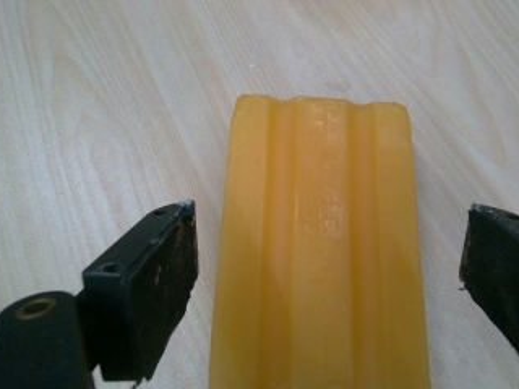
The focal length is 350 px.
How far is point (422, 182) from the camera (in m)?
0.16
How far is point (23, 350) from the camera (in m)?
0.05
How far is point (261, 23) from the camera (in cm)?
18.4
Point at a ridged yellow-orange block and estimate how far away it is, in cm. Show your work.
Position in the image: (320, 326)
Endpoints: (221, 242), (417, 242)
Apparent size = 417 - 221 = 196 px
True size ≈ 7.0 cm
Depth = focal length * true size / apparent size = 350 * 7.0 / 196 = 12.5 cm
